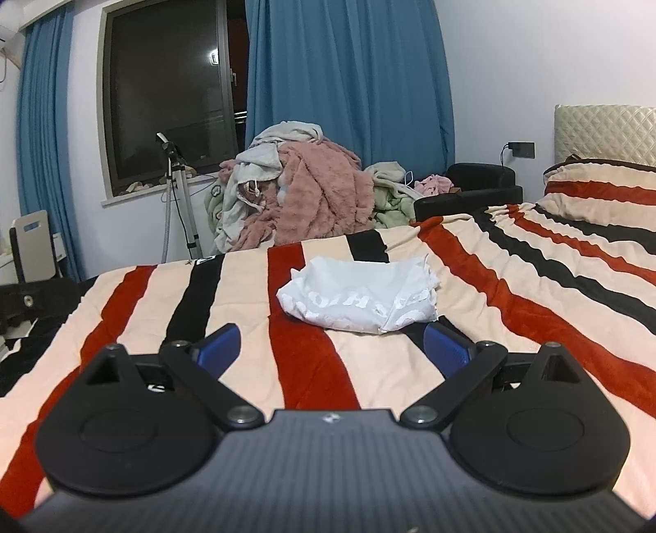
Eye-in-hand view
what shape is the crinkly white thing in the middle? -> it's roughly rectangular, with wrinkled edges.
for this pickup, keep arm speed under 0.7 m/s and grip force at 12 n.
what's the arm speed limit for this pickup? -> the arm should stay under 0.7 m/s.
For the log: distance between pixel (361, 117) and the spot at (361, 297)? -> About 5.2 ft.
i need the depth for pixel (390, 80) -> About 5.8 ft.
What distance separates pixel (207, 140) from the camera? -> About 5.7 ft.
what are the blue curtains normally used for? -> covering the window
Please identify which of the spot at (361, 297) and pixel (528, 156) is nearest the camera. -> The spot at (361, 297).
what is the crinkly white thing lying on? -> the striped bedding
